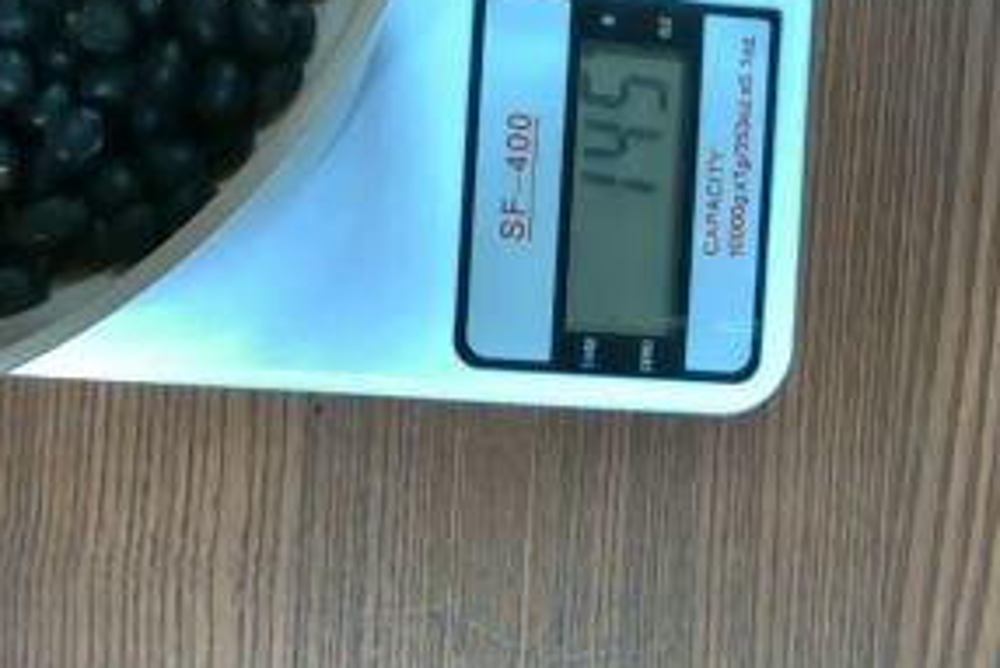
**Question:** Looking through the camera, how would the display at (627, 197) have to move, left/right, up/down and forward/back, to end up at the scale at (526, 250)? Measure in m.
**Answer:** 0.018 metres to the left, then 0.010 metres down, then 0.002 metres back

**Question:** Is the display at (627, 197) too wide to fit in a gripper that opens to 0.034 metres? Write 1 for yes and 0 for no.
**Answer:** 0

